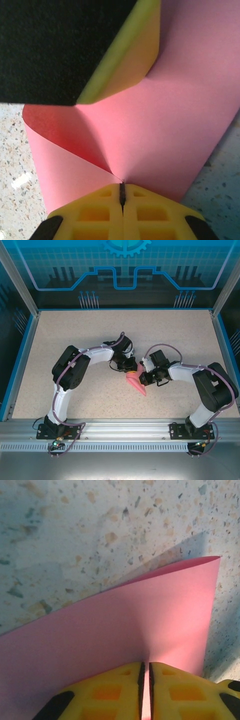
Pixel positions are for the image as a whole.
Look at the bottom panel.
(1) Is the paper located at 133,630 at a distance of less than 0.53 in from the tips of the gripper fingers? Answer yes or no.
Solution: no
